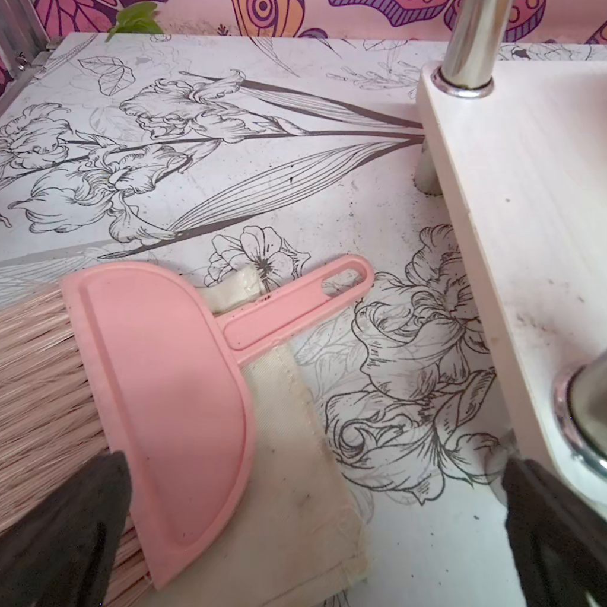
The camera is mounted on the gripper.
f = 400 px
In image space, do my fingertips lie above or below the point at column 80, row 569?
above

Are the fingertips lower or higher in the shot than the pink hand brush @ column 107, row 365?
lower

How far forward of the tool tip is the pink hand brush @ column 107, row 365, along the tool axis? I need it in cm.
6.1 cm

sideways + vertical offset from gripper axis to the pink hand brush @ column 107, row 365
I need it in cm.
left 8.3 cm; down 2.1 cm

